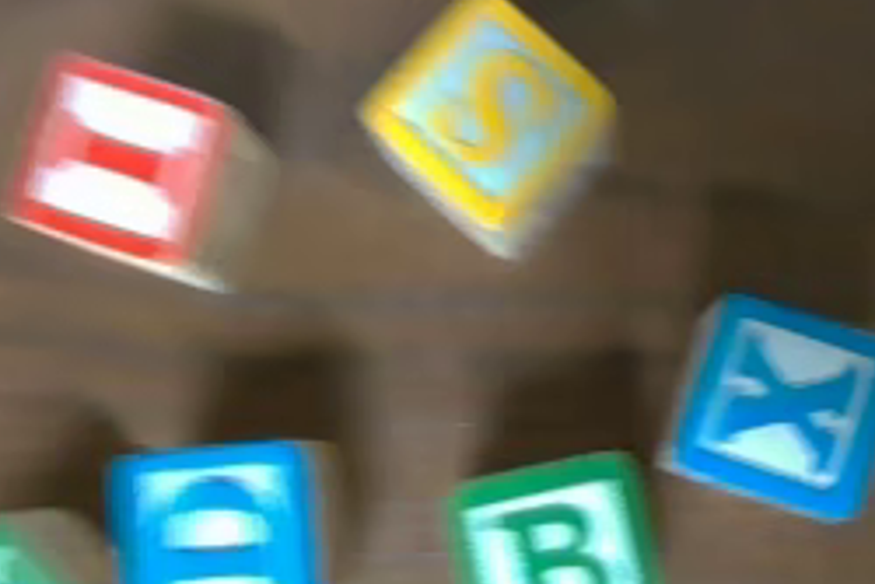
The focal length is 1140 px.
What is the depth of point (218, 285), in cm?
21.4
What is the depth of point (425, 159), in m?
0.185
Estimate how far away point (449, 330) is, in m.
0.215
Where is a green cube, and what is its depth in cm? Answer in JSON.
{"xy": [547, 522], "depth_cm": 18.4}
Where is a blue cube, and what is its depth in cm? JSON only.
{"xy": [796, 379], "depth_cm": 18.1}
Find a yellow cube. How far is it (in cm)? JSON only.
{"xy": [484, 110], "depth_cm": 18.4}
